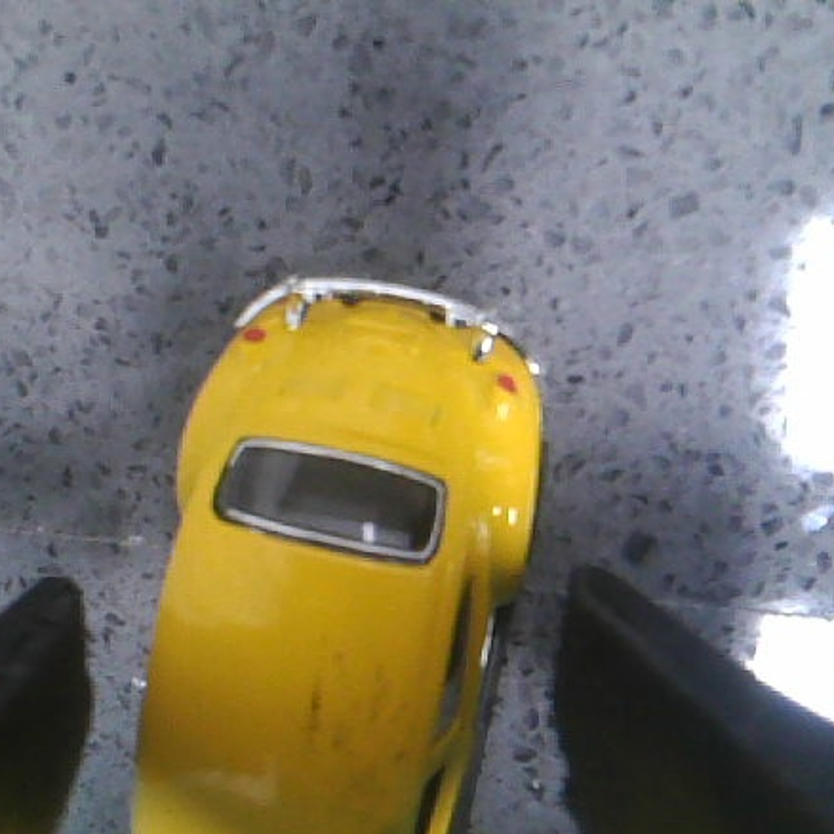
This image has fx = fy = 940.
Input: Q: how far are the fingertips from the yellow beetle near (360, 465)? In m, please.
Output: 0.031
